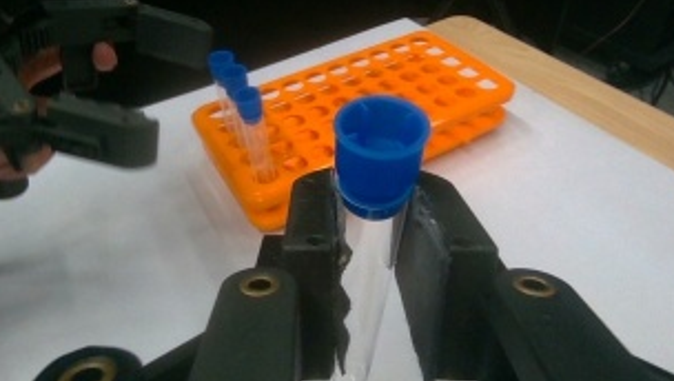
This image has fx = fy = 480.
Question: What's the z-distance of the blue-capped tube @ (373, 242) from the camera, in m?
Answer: 0.084 m.

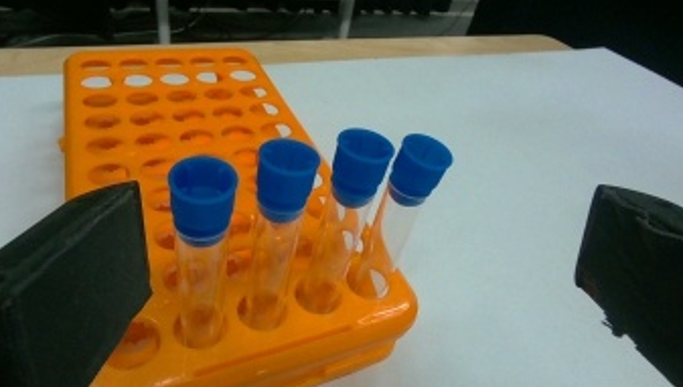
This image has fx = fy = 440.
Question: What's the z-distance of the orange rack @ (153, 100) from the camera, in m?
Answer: 0.257 m.

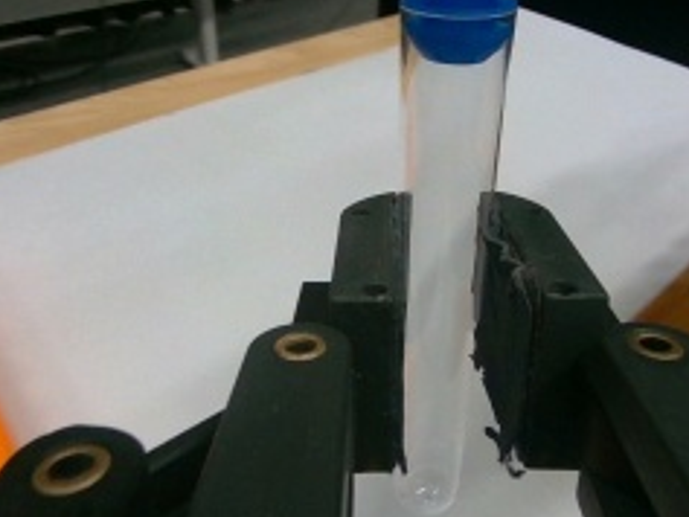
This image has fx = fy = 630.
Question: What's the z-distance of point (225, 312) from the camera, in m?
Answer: 0.298 m.

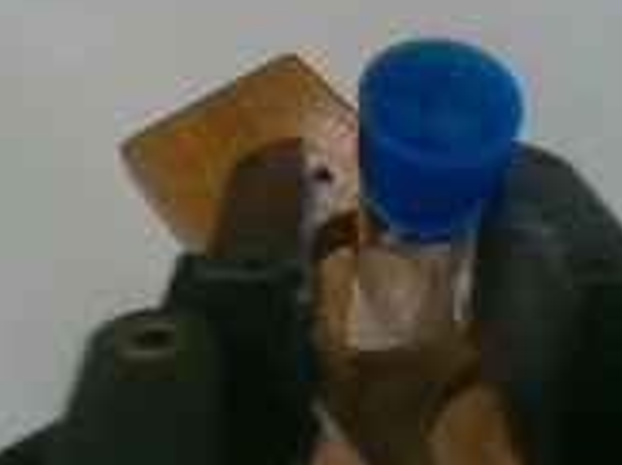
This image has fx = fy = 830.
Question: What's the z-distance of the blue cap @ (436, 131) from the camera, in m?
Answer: 0.075 m.

